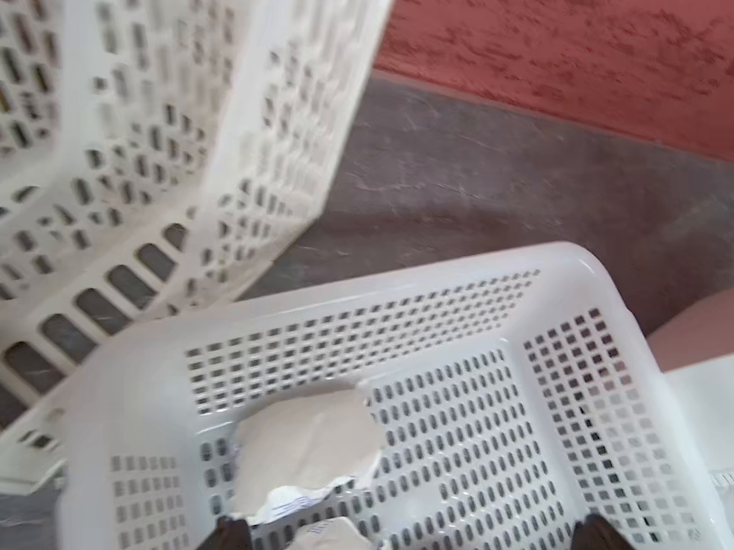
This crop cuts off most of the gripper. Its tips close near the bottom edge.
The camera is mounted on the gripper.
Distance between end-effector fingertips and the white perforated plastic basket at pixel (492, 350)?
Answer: The fingertips are 312 millimeters from the white perforated plastic basket at pixel (492, 350).
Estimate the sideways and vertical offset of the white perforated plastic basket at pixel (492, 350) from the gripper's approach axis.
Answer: The in-plane displacement from the gripper axis to the white perforated plastic basket at pixel (492, 350) amounts to 73 millimeters to the right and 138 millimeters down.
